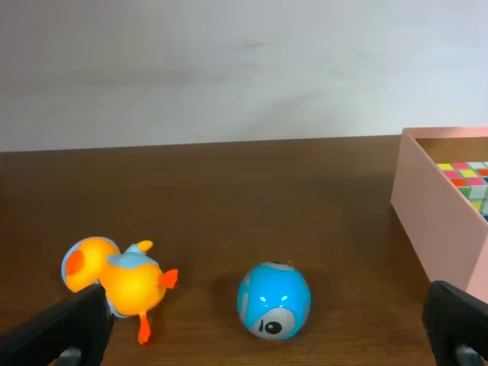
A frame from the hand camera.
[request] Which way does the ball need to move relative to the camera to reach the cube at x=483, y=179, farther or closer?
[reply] farther
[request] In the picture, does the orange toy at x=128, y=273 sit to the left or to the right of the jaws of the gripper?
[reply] left
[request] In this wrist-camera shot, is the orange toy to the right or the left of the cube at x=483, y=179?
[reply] left
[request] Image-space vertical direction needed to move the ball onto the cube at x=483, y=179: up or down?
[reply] up
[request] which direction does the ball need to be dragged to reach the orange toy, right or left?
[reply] left
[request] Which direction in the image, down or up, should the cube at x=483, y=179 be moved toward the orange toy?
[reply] down
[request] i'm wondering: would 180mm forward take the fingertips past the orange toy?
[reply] yes
